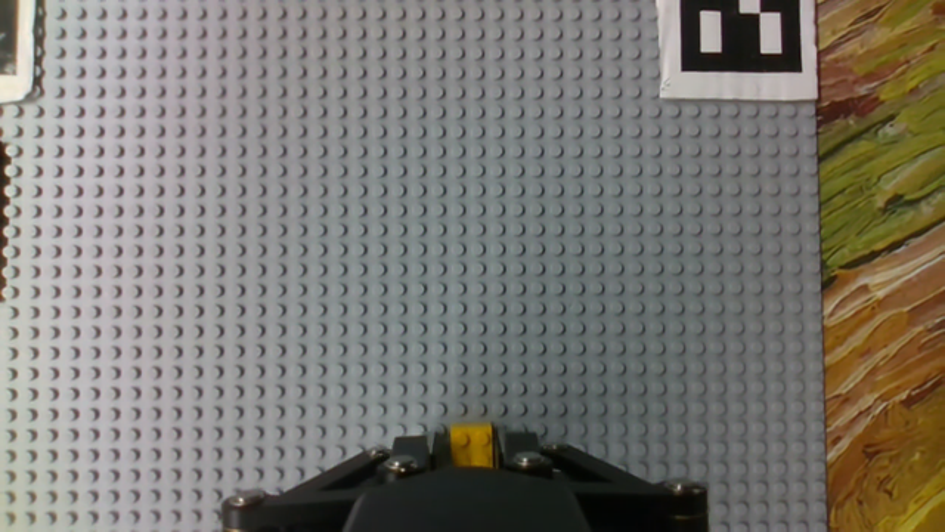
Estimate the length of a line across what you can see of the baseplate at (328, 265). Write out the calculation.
Real span ≈ 32.3 cm
Endpoints: (9, 265), (818, 265)
Span in pixels = 818 - 9 = 809 px
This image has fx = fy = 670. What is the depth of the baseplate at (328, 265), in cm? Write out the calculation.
Depth = focal length * real span / span in pixels = 670 * 32.3 / 809 = 26.8 cm
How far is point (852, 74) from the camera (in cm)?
27.8
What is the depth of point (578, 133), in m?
0.27
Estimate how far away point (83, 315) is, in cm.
26.4
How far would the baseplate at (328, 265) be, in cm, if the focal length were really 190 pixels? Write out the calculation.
Depth = focal length * real span / span in pixels = 190 * 32.3 / 809 = 7.6 cm
